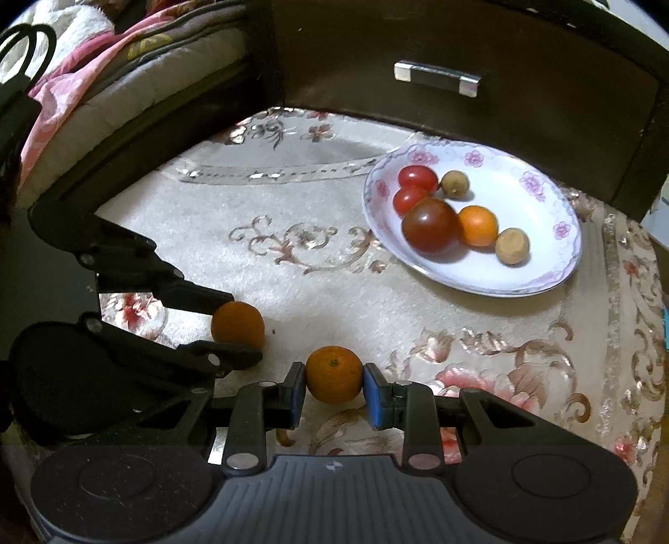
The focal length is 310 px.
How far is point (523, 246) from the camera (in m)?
0.19
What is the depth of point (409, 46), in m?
0.24
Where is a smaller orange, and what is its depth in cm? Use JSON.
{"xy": [479, 221], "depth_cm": 20.0}
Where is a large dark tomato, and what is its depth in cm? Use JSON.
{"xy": [430, 227], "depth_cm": 19.4}
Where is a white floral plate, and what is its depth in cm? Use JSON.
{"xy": [523, 199], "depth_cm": 23.6}
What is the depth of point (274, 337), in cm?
20.4
